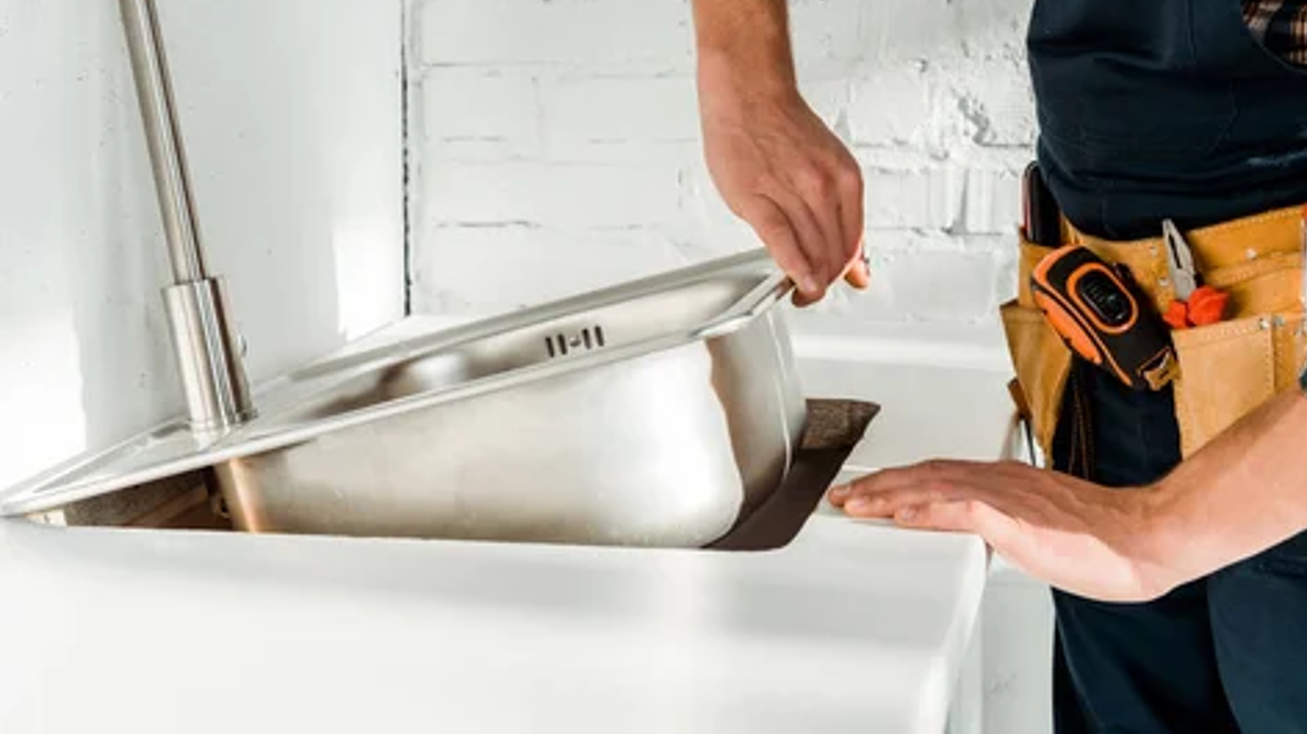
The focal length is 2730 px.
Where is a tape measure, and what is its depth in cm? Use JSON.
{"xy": [1103, 317], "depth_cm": 161.5}
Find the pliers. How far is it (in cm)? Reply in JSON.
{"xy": [1189, 286], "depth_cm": 159.3}
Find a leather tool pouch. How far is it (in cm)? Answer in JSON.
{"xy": [1228, 344], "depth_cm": 156.5}
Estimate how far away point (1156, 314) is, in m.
1.618
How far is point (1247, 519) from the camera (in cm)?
144.6
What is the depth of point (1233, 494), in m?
1.446
